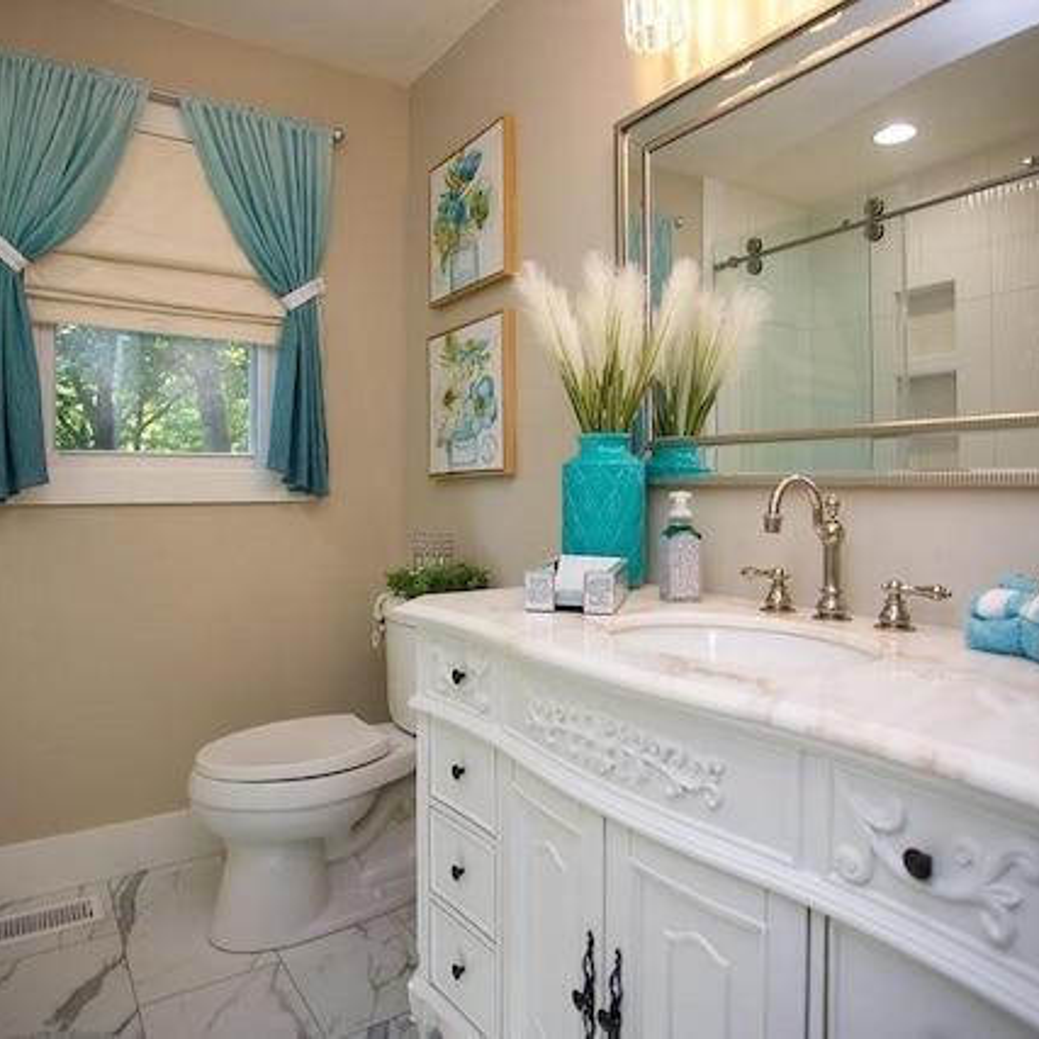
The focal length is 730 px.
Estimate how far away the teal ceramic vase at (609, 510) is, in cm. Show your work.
Opposite edges: (628, 434), (628, 582)
True size ≈ 27.9 cm
Apparent size = 582 - 434 = 148 px
Depth = focal length * true size / apparent size = 730 * 27.9 / 148 = 137.6 cm
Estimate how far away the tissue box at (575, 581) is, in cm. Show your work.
Opposite edges: (524, 584), (627, 584)
True size ≈ 17.5 cm
Apparent size = 627 - 524 = 103 px
Depth = focal length * true size / apparent size = 730 * 17.5 / 103 = 124.0 cm
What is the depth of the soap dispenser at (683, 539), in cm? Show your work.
Opposite edges: (681, 490), (680, 601)
True size ≈ 19.6 cm
Apparent size = sqrt((681 - 680)^2 + (601 - 490)^2) = 111 px
Depth = focal length * true size / apparent size = 730 * 19.6 / 111 = 128.9 cm
